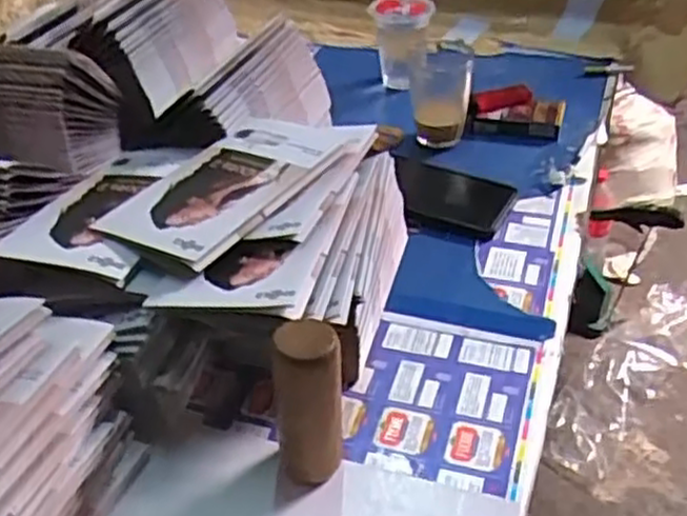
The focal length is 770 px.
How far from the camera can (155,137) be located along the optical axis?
704 mm

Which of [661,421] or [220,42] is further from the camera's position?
[661,421]

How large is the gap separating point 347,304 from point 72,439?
0.185 m

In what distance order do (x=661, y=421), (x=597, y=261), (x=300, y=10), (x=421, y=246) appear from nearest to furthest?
1. (x=421, y=246)
2. (x=300, y=10)
3. (x=661, y=421)
4. (x=597, y=261)

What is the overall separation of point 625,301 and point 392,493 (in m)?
1.360

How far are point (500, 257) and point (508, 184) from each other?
101 mm

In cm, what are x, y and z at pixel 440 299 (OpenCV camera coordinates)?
(7.8, 3.3, 61.4)

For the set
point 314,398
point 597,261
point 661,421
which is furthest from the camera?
point 597,261

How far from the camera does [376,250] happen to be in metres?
0.568

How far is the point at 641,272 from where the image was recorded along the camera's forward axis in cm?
176.3

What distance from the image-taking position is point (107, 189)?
58.3 centimetres

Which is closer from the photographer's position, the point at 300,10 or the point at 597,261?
the point at 300,10

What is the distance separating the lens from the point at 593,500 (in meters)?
1.343

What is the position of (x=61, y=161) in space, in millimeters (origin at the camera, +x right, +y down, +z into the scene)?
(-226, -77, 628)

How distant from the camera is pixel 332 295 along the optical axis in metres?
0.501

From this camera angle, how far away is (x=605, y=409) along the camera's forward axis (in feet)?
4.863

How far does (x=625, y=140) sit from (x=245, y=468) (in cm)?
142.5

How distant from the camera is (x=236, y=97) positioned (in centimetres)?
63.5

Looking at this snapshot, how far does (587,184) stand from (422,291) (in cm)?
21.5

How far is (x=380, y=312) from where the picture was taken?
60.2cm

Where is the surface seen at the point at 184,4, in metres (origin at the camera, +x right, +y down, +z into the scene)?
(-0.149, -0.237, 0.736)

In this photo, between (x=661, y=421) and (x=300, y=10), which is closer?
(x=300, y=10)

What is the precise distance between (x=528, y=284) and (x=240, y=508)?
295 millimetres
